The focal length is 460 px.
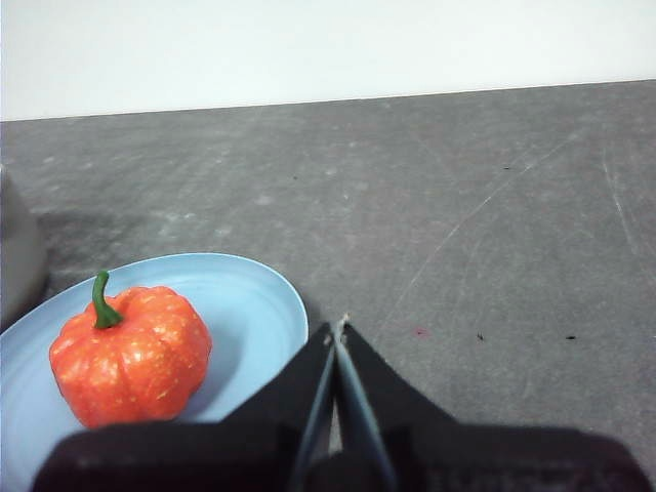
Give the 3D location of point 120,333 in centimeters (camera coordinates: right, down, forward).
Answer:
(-11.1, 4.6, 23.9)

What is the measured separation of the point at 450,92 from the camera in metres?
0.723

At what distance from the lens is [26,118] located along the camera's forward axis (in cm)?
84.4

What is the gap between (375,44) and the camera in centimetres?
70.3

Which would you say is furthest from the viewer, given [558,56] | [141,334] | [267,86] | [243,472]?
[267,86]

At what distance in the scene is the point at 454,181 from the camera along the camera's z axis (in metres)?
0.468

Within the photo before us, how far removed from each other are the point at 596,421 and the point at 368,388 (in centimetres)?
20.1

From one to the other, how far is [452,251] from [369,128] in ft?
1.010

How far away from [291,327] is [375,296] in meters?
0.068

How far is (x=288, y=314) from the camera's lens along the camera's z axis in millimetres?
308

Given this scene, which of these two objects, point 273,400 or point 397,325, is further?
point 397,325

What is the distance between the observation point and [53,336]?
315 millimetres

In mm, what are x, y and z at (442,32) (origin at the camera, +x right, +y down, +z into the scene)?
(156, -312, 682)

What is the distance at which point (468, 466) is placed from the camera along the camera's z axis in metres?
0.052

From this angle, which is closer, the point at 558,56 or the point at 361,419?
the point at 361,419

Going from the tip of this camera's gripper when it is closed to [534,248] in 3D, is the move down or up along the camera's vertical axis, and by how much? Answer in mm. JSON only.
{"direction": "up", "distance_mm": 23}

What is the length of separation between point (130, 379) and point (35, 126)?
754 mm

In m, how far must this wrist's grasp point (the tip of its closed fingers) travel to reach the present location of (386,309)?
0.190

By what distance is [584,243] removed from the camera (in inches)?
14.09

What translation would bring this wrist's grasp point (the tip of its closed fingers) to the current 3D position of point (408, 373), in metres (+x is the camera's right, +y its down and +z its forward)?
(0.043, 0.050, 0.139)

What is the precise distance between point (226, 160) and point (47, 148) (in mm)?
311

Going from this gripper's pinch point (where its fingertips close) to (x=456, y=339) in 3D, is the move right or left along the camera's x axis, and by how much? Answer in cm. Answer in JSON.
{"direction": "right", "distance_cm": 7.6}

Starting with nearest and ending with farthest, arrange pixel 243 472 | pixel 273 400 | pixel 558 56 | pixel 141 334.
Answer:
pixel 243 472, pixel 273 400, pixel 141 334, pixel 558 56

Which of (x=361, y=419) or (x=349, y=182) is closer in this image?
(x=361, y=419)

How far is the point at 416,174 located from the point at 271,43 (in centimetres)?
38.0

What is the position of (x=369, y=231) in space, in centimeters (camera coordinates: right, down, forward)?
(2.9, -1.2, 40.7)

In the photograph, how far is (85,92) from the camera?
804 millimetres
